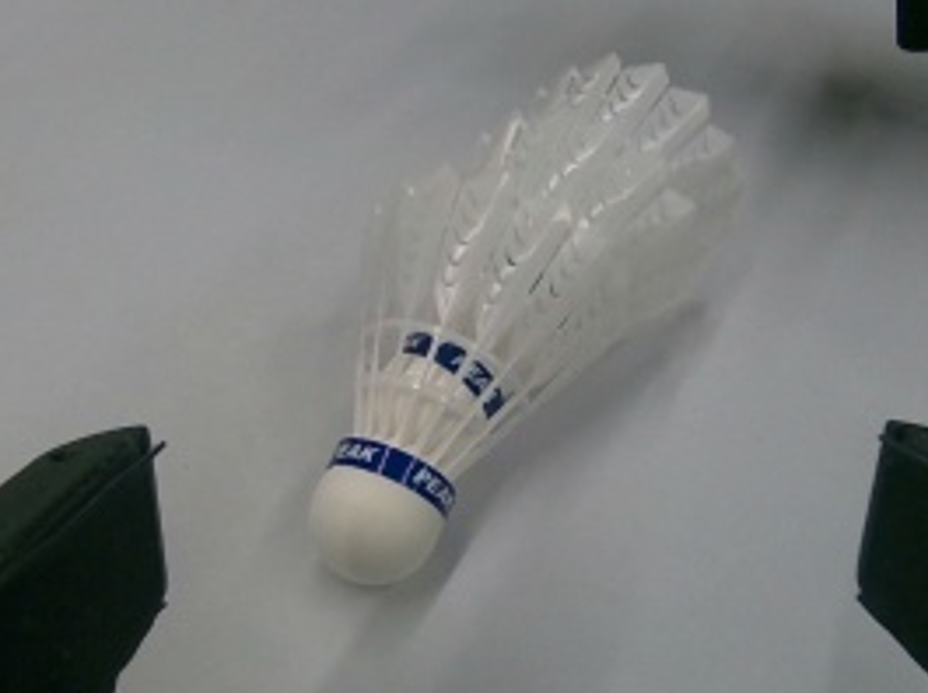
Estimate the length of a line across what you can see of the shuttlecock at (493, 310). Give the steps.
Real size ≈ 5.2 cm
Opposite edges: (390, 209), (566, 380)
Size in pixels = √((566 − 390)² + (380 − 209)²) = 245 px
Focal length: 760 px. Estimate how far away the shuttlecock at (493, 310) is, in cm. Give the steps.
Depth = focal length × real size ÷ size in pixels = 760 × 5.2 ÷ 245 = 16.1 cm
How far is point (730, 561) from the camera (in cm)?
15.9
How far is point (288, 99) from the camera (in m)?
0.297
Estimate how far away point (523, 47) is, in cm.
33.0
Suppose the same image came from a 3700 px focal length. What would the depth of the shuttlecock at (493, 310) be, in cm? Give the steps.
Depth = focal length × real size ÷ size in pixels = 3700 × 5.2 ÷ 245 = 78.5 cm
